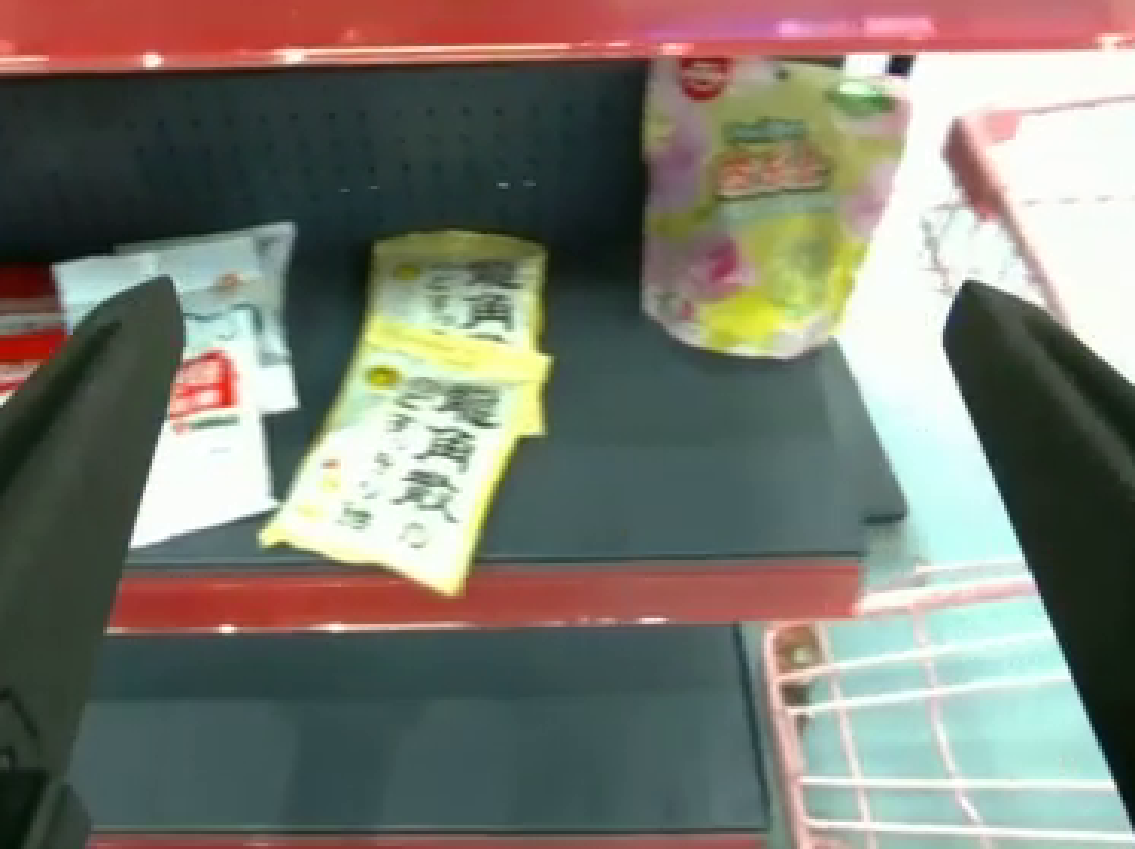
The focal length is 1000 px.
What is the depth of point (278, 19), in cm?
32.2
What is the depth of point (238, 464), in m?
0.65
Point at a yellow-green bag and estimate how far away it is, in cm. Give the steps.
Location: (424, 409)
Opposite edges: (330, 420), (494, 487)
Size in the image = sqrt((494 - 330)**2 + (487 - 420)**2) = 177 px
Physical size ~ 12.0 cm
Distance = focal length * physical size / size in the image = 1000 * 12.0 / 177 = 67.8 cm
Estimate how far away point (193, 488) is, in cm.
64.2
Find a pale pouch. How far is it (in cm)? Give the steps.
Location: (768, 196)
Opposite edges: (645, 196), (881, 219)
Size in the image = sqrt((881 - 645)**2 + (219 - 196)**2) = 237 px
Physical size ~ 15.9 cm
Distance = focal length * physical size / size in the image = 1000 * 15.9 / 237 = 67.1 cm
